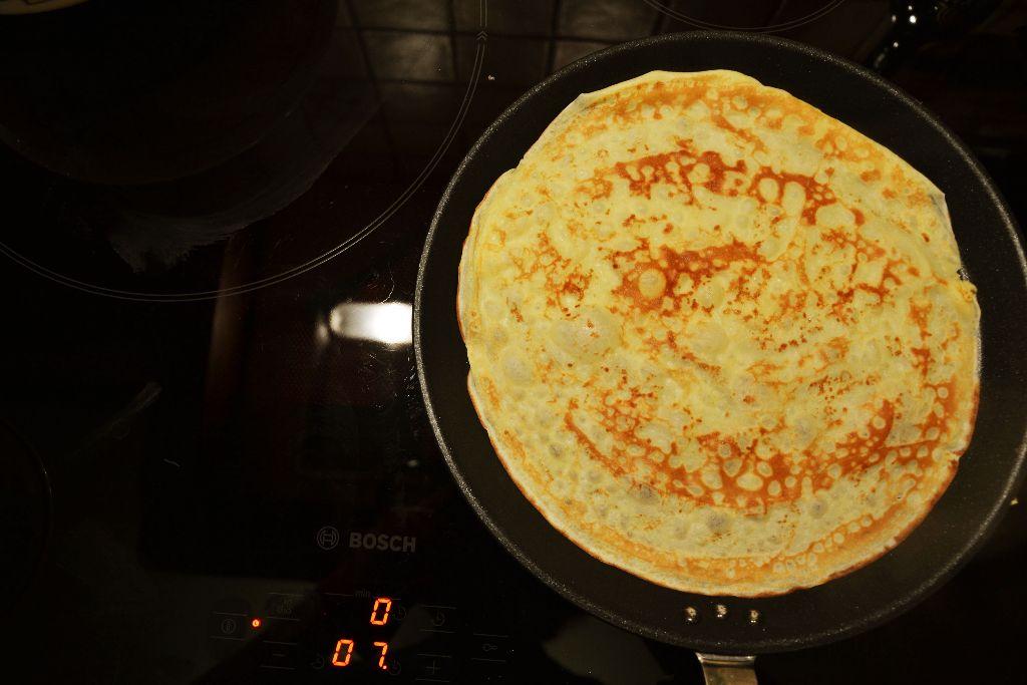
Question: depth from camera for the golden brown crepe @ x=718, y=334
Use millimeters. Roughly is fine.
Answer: 343mm.

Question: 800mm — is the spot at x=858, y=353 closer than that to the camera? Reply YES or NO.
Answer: YES.

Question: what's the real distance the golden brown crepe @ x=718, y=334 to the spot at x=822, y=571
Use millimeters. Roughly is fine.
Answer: 116mm.

